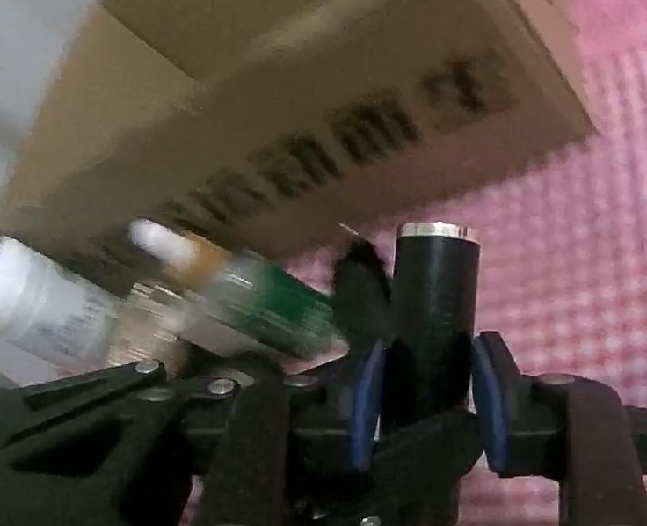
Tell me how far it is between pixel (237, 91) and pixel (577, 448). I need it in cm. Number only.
20.1
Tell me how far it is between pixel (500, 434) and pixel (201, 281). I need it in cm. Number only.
19.0
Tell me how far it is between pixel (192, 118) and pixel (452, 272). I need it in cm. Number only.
15.1
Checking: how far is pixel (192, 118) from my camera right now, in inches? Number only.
10.2
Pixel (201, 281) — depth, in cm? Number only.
26.6
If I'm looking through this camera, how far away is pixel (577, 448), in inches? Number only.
2.9
